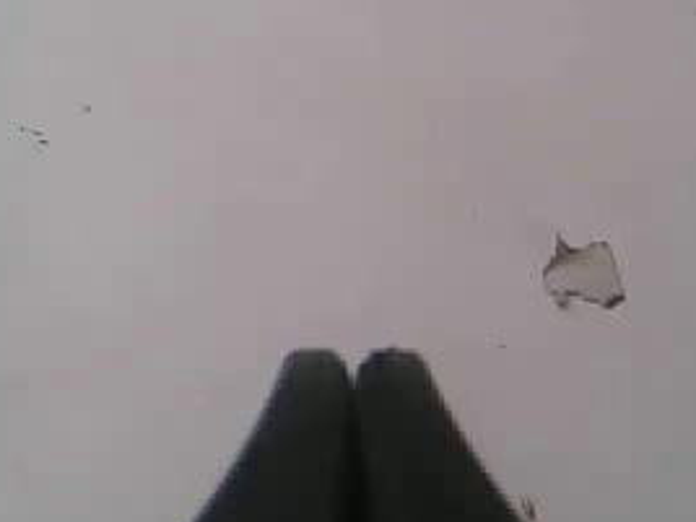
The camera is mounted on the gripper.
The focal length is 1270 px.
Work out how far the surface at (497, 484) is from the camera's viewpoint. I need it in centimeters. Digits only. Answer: 27.8
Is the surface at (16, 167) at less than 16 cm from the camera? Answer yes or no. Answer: No.
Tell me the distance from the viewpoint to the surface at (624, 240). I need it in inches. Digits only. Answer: 13.1
